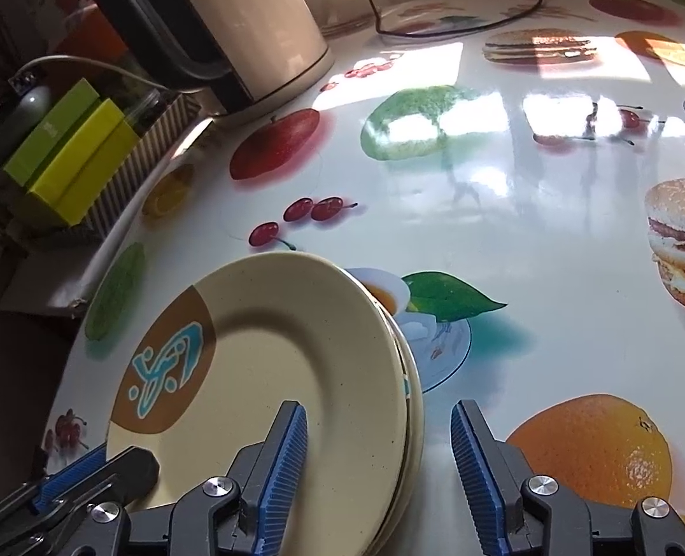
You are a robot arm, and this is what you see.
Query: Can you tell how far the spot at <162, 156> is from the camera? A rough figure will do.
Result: 43 cm
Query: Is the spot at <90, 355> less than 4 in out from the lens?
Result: no
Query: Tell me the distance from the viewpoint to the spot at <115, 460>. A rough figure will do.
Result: 13 cm
